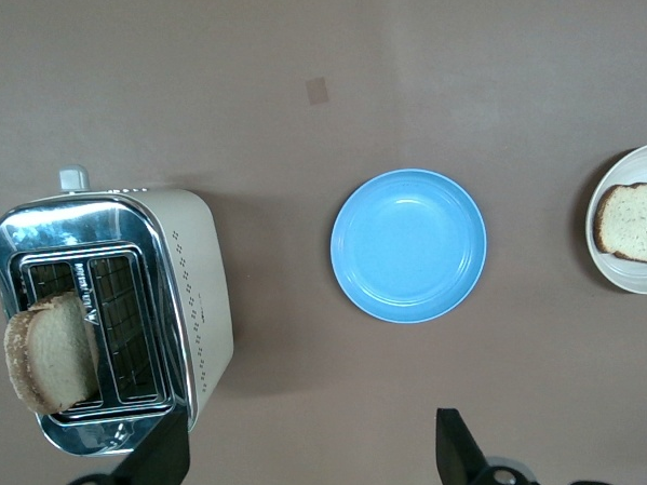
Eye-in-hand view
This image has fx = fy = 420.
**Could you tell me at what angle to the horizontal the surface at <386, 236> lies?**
Around 1 degree.

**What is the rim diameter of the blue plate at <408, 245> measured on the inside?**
Around 18.5 cm.

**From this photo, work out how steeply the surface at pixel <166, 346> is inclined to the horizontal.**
Around 2 degrees.

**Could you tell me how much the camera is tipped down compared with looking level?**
Around 82 degrees.

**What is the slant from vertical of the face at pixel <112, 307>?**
Around 3 degrees.

